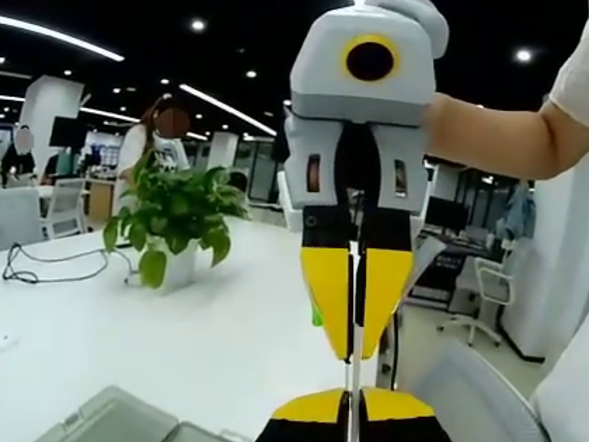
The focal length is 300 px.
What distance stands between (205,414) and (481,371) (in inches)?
12.70

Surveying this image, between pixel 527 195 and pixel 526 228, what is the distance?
0.311 meters

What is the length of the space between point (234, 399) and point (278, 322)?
0.260 meters

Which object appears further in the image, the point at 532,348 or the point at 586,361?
the point at 532,348

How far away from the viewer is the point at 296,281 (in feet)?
2.872

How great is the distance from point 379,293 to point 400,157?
76 millimetres

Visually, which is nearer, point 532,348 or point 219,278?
point 219,278

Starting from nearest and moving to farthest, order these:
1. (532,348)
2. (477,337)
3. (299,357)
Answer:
(299,357) < (532,348) < (477,337)

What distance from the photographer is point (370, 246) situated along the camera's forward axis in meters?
0.123

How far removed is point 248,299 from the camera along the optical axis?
2.249 feet

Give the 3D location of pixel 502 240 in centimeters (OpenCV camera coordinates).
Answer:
(197.7, 14.1, 232.3)

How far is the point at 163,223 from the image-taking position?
2.001 ft

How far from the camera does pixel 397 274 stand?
116 mm

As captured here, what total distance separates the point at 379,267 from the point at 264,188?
17.189 ft

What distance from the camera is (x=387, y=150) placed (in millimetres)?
151

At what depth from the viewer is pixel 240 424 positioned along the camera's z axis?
292 millimetres

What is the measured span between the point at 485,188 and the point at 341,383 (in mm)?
4740

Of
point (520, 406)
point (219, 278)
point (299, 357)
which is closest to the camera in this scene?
point (520, 406)

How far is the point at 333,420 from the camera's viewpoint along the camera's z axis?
0.249 ft

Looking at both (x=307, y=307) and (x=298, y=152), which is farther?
(x=307, y=307)

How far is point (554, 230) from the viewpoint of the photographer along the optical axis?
1.689 m

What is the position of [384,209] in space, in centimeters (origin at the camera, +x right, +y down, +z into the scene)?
(4.1, -0.6, 13.2)

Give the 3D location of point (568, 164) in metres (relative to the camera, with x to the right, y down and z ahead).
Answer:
(0.329, -0.085, 0.243)
